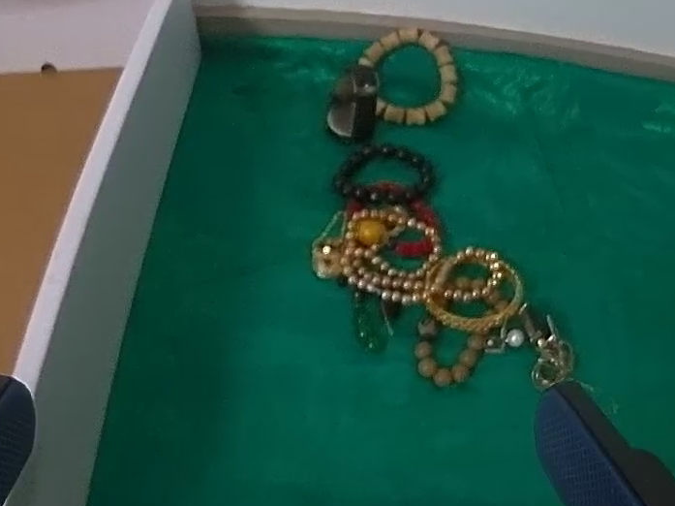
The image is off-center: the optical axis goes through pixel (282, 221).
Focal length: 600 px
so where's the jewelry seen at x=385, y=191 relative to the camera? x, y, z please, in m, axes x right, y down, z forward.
0.078, -0.017, 0.447
